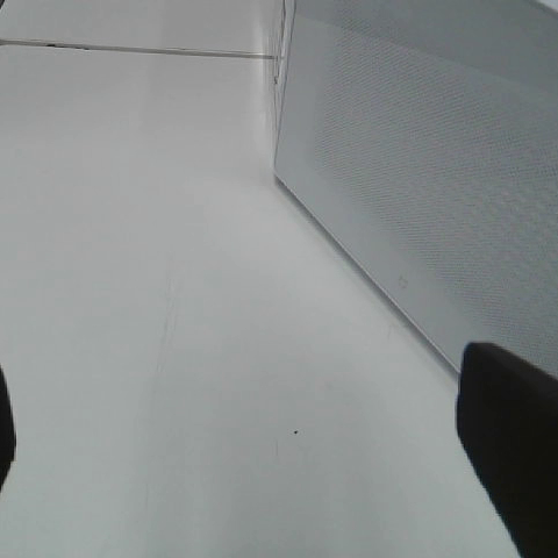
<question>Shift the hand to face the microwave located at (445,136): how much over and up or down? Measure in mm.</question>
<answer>126 mm to the right; 16 mm up</answer>
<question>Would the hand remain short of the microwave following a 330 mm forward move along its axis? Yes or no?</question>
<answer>no</answer>
